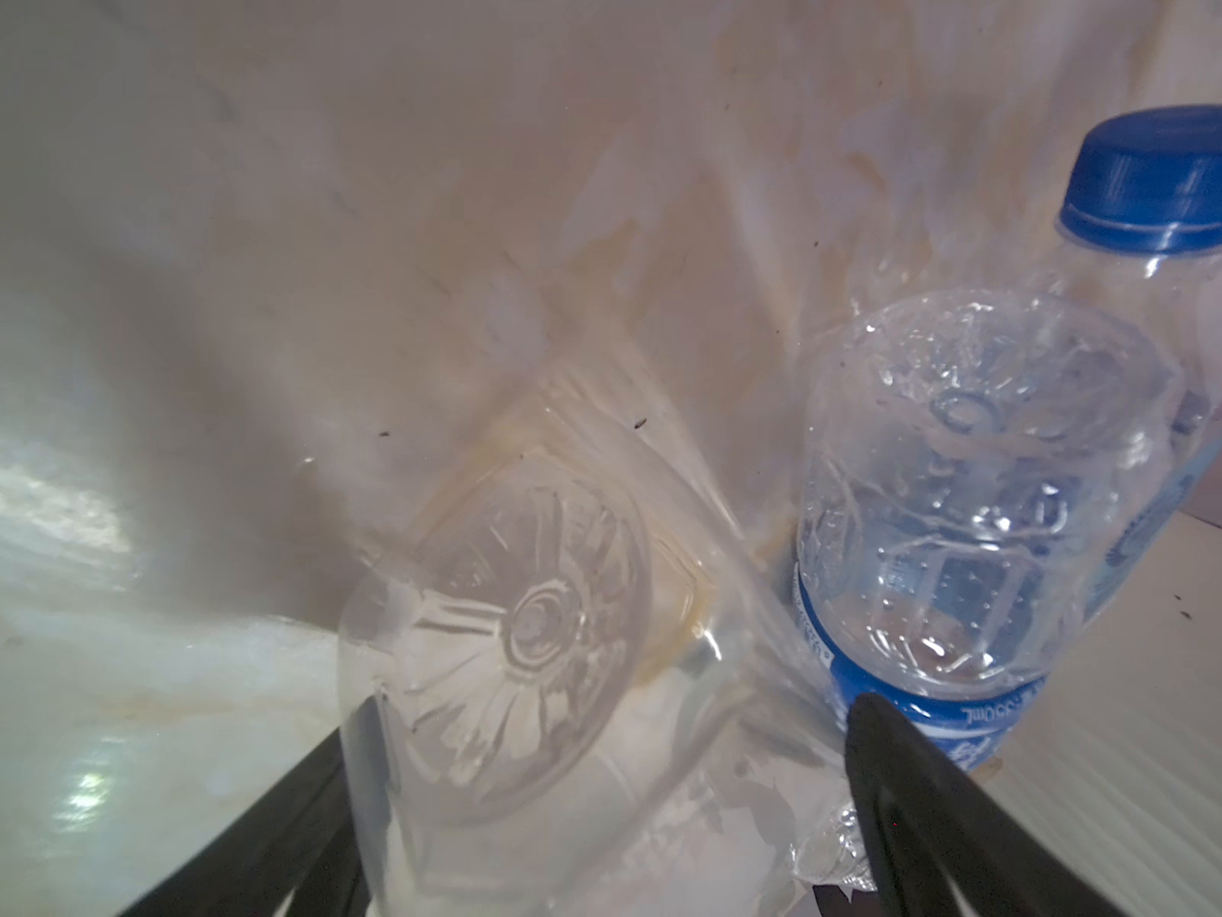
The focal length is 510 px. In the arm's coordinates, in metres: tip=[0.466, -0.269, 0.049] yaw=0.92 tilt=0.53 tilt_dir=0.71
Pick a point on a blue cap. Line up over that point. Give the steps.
Blue cap: at (1178, 170)
Spot straight below the gripper: (540, 595)
Error right in the picture ~ 0.127 m
Error up in the picture ~ 0.081 m
Picture right, in the arm's axes = (cos(yaw), sin(yaw)) = (cos(0.92), sin(0.92)) = (0.606, 0.796)
Picture up, in the arm's axes = (-sin(yaw), cos(yaw)) = (-0.796, 0.606)
Move = error right * picture right + error up * picture up = 0.127 * (0.606, 0.796) + 0.081 * (-0.796, 0.606) = (0.012, 0.150) m
Goal = tip + move = (0.466, -0.269) + (0.012, 0.150) = (0.478, -0.119) m
Length of the move = sqrt(0.012**2 + 0.150**2) = 0.150 m
Lined up already (within 0.02 m)? 0.150 >= 0.02, so no
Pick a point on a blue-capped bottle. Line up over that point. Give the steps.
Blue-capped bottle: at (1020, 418)
Spot straight below the gripper: (540, 595)
Error right in the picture ~ 0.080 m
Error up in the picture ~ 0.045 m
Picture right, in the arm's axes = (cos(yaw), sin(yaw)) = (cos(0.92), sin(0.92)) = (0.606, 0.796)
Picture up, in the arm's axes = (-sin(yaw), cos(yaw)) = (-0.796, 0.606)
Move = error right * picture right + error up * picture up = 0.080 * (0.606, 0.796) + 0.045 * (-0.796, 0.606) = (0.013, 0.091) m
Goal = tip + move = (0.466, -0.269) + (0.013, 0.091) = (0.479, -0.178) m
Length of the move = sqrt(0.013**2 + 0.091**2) = 0.092 m
Lined up already (within 0.02 m)? 0.092 >= 0.02, so no
